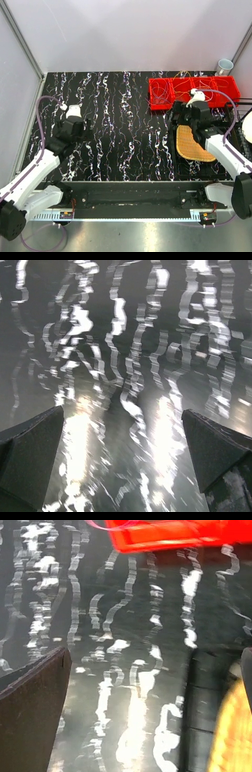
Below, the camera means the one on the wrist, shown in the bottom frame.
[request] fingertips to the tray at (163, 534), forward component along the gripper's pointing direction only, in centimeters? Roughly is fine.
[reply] 16cm
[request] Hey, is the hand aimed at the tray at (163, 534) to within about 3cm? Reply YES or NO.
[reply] NO
